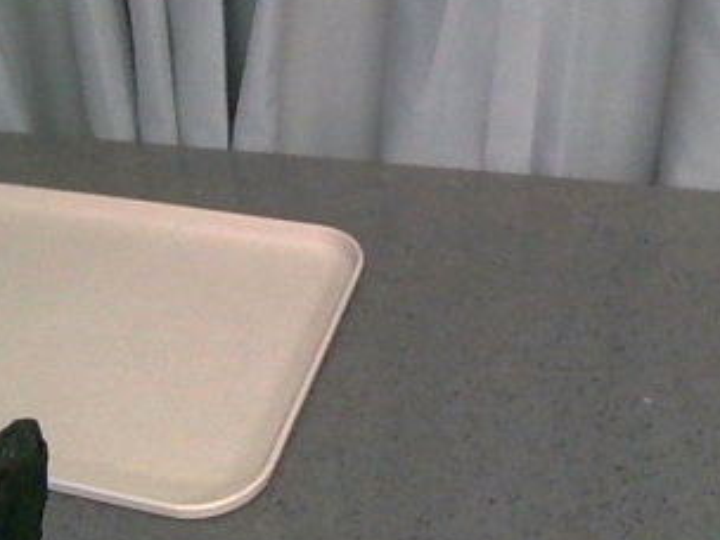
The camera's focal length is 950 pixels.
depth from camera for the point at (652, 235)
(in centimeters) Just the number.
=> 59.6
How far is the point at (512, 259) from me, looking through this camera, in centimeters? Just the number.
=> 57.4
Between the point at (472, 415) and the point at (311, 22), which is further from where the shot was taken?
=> point at (311, 22)
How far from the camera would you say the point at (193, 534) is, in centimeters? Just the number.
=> 39.9
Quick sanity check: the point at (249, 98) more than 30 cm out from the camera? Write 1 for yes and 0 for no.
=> 1
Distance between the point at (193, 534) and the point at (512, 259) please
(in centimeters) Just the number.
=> 26.6
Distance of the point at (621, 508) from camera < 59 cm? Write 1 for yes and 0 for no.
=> 1
